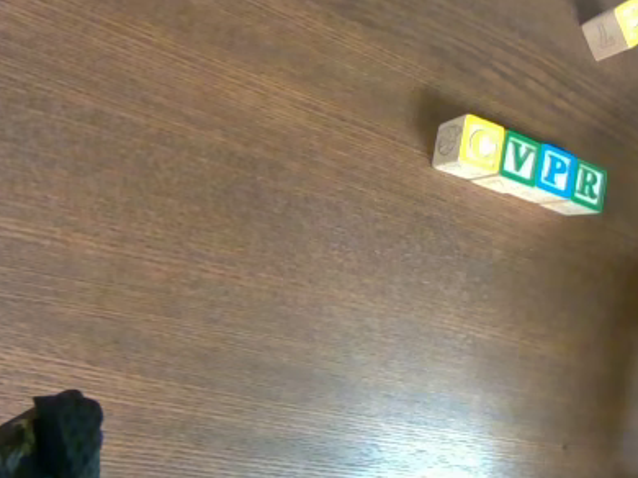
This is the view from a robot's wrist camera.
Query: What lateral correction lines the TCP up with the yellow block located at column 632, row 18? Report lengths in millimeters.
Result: Right 197 millimeters
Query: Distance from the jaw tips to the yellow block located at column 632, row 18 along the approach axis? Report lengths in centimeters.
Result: 34.4 centimeters
